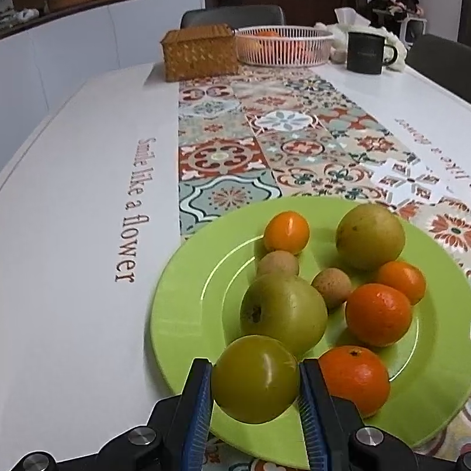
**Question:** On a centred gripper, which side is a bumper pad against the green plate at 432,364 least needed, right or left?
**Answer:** left

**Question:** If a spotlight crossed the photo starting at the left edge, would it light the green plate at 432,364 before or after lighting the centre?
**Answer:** after

